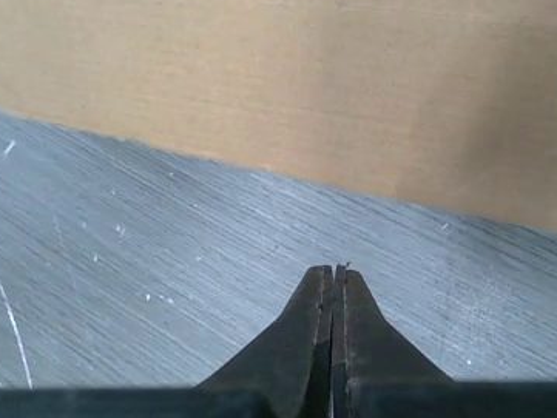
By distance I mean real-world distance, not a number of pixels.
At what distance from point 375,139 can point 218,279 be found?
0.126m

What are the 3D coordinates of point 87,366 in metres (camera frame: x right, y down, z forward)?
(-0.096, 0.079, 0.316)

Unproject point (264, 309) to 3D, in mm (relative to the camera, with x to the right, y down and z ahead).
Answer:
(-5, 42, 257)

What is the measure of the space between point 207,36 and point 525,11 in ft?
0.293

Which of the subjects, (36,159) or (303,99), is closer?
(303,99)

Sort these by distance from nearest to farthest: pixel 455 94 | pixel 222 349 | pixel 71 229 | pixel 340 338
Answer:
pixel 340 338 < pixel 455 94 < pixel 222 349 < pixel 71 229

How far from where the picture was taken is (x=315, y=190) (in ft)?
0.777

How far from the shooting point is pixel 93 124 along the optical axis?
22.6 centimetres

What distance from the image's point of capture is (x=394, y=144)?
6.38 inches

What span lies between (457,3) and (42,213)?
24.1 centimetres

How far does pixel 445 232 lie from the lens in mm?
214

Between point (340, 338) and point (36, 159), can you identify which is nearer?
point (340, 338)

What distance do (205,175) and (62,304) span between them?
0.376 ft

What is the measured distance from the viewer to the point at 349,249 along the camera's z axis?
0.767ft

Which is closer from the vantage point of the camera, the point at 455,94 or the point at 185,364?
the point at 455,94

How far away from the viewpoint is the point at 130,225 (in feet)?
0.940

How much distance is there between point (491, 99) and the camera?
14.3cm

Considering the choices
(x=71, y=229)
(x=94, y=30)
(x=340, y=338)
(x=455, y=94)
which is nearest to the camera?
(x=340, y=338)

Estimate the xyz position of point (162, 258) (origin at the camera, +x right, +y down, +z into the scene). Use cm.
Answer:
(-5.1, 2.2, 28.0)

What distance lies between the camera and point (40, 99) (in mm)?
235

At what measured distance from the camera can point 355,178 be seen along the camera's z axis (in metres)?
0.175

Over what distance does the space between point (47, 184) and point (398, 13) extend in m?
0.218

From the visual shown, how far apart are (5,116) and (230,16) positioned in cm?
18.9
